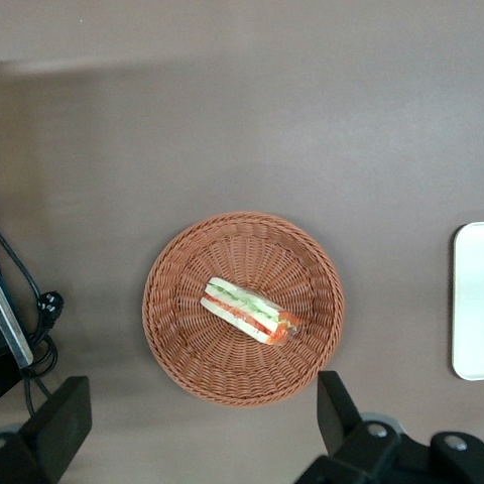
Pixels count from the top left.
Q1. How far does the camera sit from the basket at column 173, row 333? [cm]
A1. Depth: 60.1 cm.

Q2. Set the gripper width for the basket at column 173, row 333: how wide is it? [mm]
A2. Approximately 293 mm.

